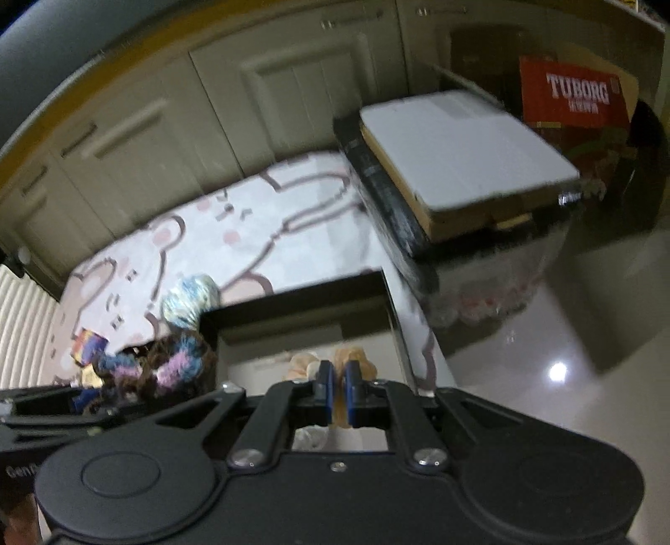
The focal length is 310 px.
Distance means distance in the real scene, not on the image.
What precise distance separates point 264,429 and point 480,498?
49mm

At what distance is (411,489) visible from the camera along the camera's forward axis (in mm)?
46

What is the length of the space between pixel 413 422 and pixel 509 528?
0.038m

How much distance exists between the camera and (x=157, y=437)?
0.056m

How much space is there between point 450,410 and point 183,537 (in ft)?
0.229

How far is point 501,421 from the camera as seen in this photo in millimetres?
72

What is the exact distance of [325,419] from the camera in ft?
0.302

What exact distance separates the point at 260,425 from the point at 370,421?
3.7 cm

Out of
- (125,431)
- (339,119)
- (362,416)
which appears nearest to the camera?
(125,431)

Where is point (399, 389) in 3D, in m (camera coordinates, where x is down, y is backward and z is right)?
(0.030, -0.093, 0.018)

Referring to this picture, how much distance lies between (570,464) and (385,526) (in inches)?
1.60

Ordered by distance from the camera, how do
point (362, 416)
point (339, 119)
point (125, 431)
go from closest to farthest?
point (125, 431)
point (362, 416)
point (339, 119)

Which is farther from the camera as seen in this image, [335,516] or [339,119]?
[339,119]

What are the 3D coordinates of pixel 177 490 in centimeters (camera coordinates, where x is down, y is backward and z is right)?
(3.5, -4.1, -2.9)

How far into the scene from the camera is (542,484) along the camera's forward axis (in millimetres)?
41

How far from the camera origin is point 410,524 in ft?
0.125

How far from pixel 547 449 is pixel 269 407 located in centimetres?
7.0

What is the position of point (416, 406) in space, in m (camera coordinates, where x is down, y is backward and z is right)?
(0.031, -0.080, 0.020)

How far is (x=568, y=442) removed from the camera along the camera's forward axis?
0.169 ft

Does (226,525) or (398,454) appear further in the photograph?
(398,454)

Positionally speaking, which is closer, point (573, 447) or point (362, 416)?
point (573, 447)

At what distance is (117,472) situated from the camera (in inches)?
1.59

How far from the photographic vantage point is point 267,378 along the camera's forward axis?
1.063 feet
